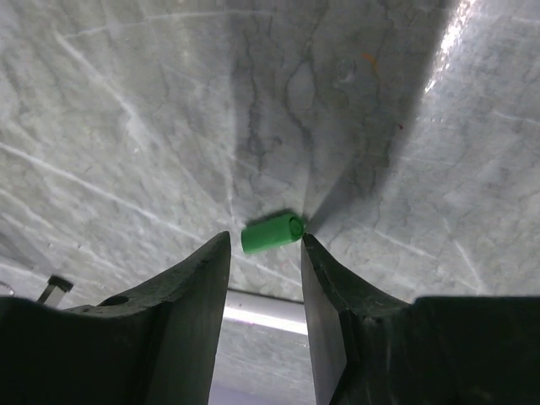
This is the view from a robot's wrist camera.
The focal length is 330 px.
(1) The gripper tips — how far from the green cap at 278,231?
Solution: approx. 1.1cm
